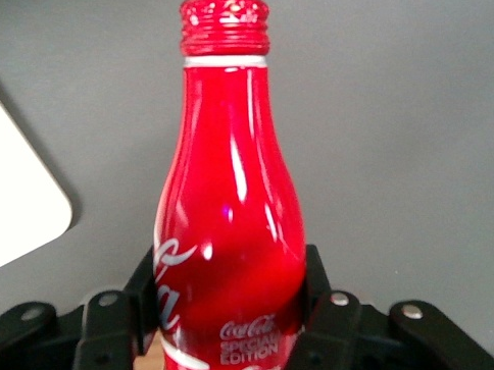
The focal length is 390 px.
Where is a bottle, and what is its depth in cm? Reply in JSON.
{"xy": [230, 241], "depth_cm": 12.1}
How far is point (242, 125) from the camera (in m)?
0.125
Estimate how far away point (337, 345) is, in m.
0.081
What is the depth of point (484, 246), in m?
0.510
